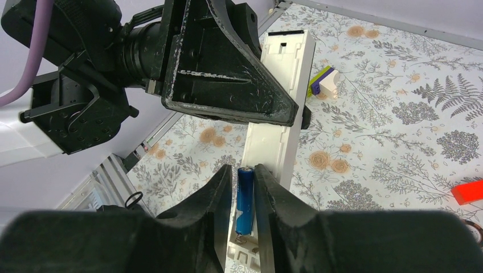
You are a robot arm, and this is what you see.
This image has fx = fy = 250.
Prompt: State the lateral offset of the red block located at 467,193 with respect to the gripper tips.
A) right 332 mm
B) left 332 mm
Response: A

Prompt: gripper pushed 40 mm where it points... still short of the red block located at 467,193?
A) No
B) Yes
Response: B

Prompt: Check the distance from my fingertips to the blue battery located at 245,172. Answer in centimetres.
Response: 0.4 cm

